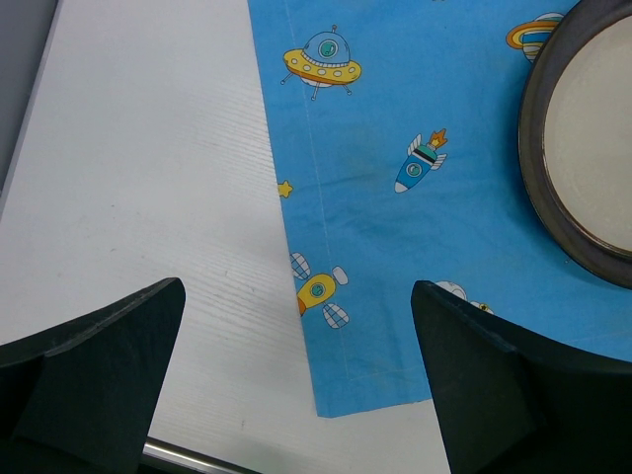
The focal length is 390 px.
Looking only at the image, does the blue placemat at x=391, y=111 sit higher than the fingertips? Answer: yes
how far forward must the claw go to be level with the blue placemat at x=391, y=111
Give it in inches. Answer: around 6.8 inches
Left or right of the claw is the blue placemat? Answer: right
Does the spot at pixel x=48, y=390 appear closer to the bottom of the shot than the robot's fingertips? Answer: yes
